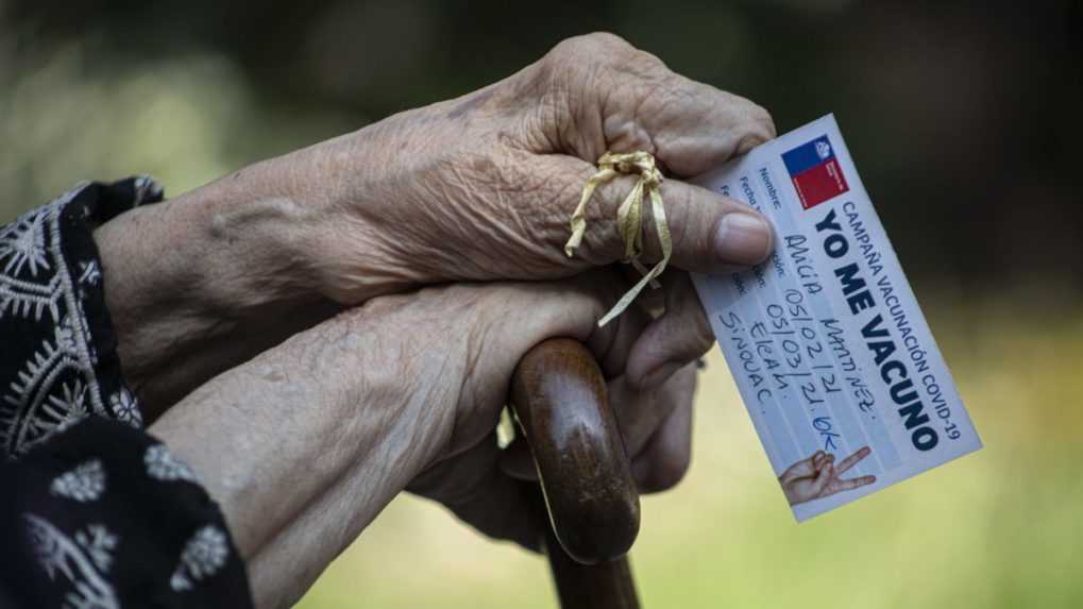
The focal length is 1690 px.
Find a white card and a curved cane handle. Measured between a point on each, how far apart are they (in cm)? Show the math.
White card: at (830, 331), depth ≈ 41.0 cm
Curved cane handle: at (576, 451), depth ≈ 39.7 cm
Gap across the image ≈ 6.8 cm
Depth gap = 41.0 − 39.7 = 1.3 cm
Total distance = √(gap across the image² + depth gap²) = √(6.8² + 1.3²) = 6.9 cm
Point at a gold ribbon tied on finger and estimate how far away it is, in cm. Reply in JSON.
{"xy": [627, 218], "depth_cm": 41.3}
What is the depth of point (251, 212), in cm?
44.2
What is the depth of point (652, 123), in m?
0.42
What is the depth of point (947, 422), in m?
0.40
